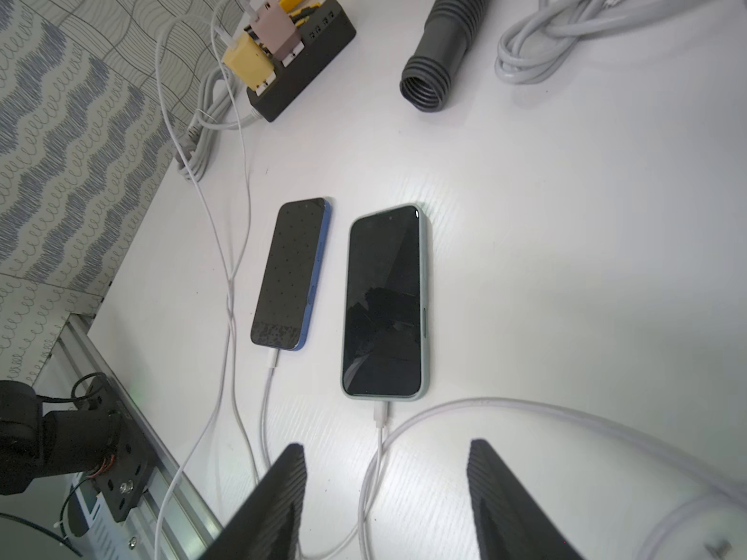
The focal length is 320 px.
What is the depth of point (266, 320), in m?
0.33
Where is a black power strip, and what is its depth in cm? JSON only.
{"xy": [327, 32], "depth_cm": 38.9}
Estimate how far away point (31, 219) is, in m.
0.51
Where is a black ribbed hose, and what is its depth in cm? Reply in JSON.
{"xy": [431, 91], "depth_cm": 29.9}
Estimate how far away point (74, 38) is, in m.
0.50
